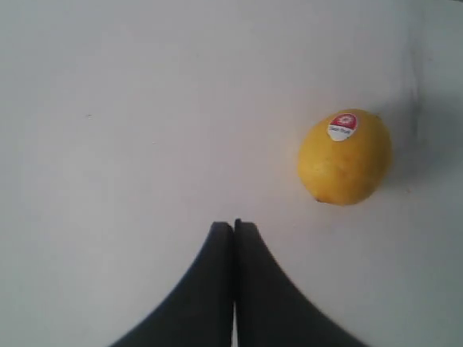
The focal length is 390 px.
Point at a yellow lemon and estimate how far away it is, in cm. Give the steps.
Pixel: (345, 156)
Edge pixels: (307, 187), (386, 127)
Apparent size = sqrt((386 - 307)**2 + (187 - 127)**2) = 99 px
Physical size ~ 6.2 cm
Distance = focal length * physical size / apparent size = 390 * 6.2 / 99 = 24.4 cm
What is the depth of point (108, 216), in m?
0.28
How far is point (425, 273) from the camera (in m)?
0.28
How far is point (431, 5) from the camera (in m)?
0.30
